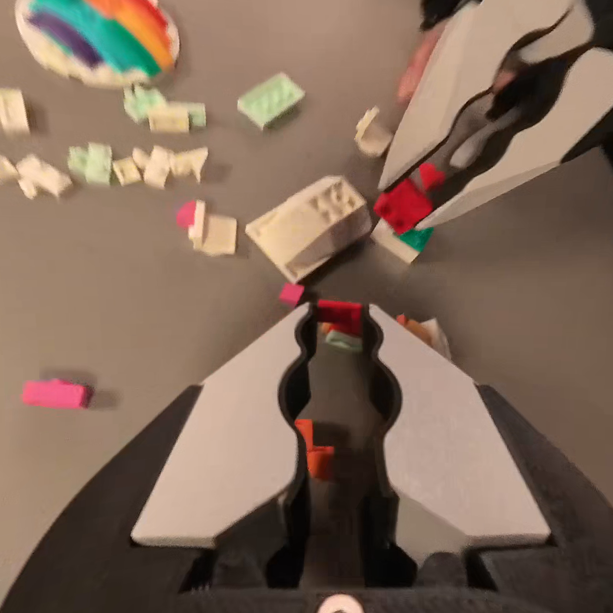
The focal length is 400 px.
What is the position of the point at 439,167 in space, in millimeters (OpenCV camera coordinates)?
(78, -78, 233)

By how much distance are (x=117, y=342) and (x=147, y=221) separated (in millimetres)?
52

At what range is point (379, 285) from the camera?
0.187m

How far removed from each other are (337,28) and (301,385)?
23.3 centimetres

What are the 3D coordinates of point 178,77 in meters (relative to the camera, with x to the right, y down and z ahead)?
(-0.058, -0.106, 0.208)

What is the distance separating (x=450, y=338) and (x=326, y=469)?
0.086 m

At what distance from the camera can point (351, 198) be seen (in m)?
0.185

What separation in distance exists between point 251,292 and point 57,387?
0.075m

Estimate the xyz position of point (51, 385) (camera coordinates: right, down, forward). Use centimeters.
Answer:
(-8.0, 2.6, 13.5)

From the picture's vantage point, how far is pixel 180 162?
0.181m

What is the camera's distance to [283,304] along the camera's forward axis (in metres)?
0.173

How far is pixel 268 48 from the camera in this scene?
0.231 metres

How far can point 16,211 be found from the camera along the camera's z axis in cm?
16.4

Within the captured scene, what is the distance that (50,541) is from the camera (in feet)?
0.207

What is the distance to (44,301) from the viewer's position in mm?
153

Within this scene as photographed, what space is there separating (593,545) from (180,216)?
0.526ft

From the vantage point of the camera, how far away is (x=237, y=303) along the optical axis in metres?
0.168
